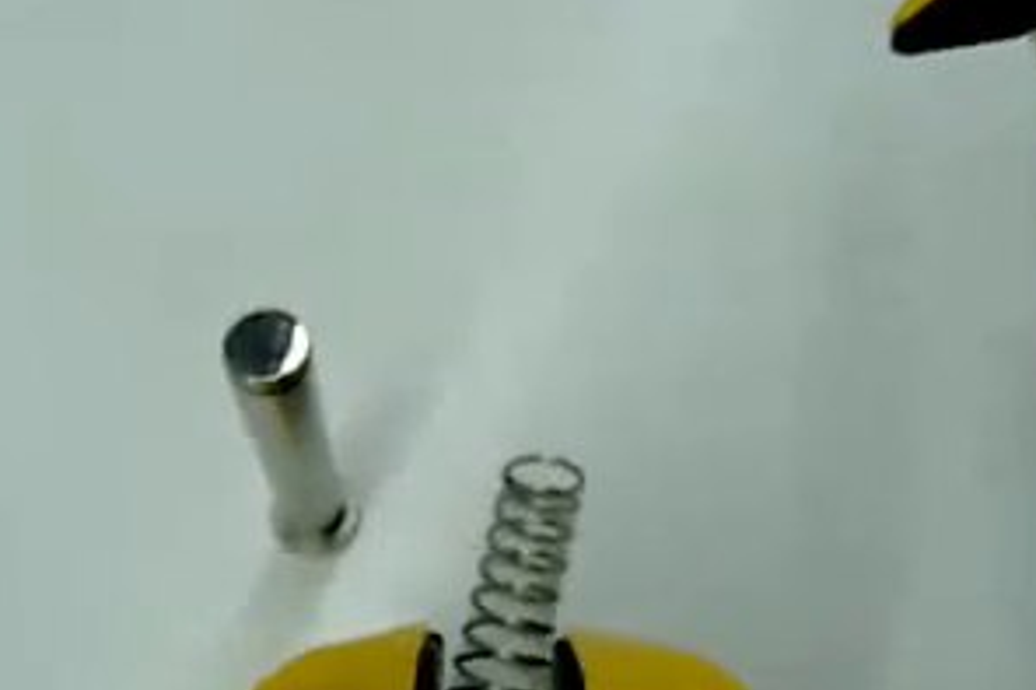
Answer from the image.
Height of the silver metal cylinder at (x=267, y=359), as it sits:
5.8 centimetres
